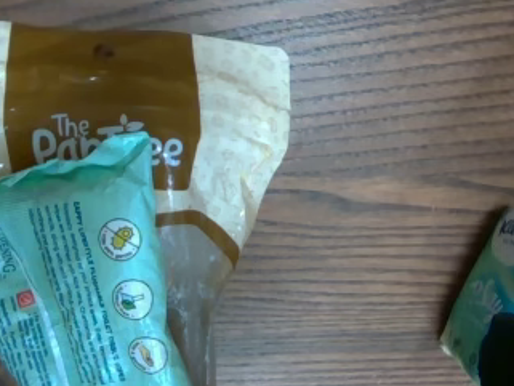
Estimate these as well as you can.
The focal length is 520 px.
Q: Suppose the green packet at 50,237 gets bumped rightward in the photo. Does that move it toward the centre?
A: yes
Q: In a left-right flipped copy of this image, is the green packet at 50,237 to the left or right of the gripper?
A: right
